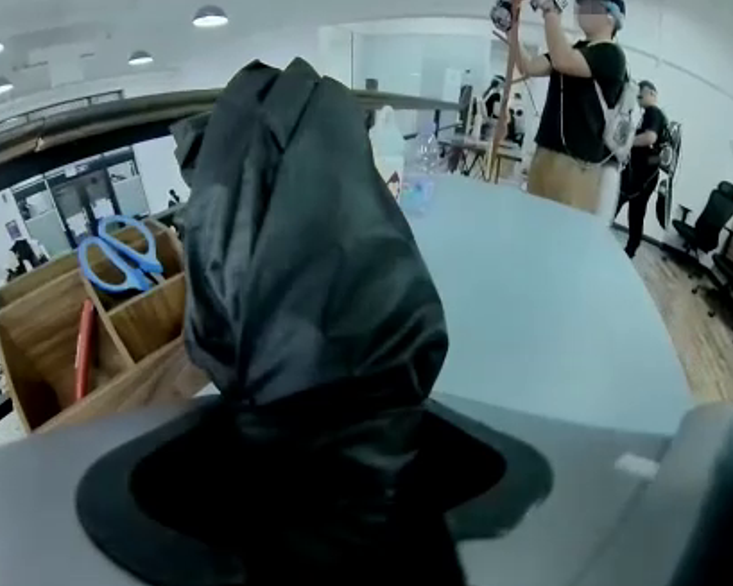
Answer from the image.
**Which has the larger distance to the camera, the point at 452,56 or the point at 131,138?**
the point at 452,56

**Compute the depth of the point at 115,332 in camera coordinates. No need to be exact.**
173 millimetres

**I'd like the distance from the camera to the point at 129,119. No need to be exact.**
273 millimetres

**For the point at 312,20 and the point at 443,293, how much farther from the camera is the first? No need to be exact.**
2532 millimetres

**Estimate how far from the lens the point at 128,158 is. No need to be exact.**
4699 millimetres

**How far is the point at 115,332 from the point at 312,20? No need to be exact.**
5072 millimetres

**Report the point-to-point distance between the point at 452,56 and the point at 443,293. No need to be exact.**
5452 millimetres

